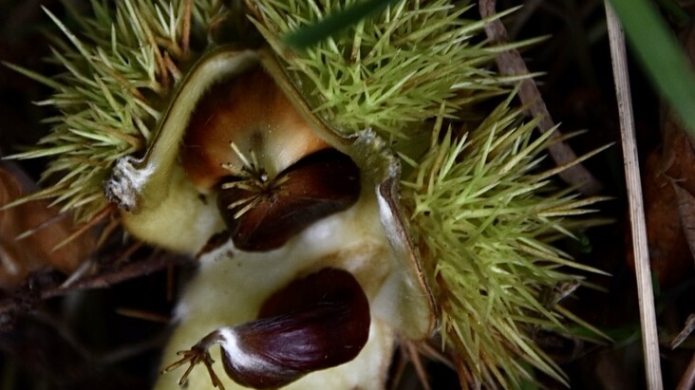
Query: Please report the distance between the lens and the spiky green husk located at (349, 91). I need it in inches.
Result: 9.3 in
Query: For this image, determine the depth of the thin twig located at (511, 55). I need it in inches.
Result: 10.2 in
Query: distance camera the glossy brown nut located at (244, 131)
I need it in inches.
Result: 10.0 in
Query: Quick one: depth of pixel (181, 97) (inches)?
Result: 9.6 in
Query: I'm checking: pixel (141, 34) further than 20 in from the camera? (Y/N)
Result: N
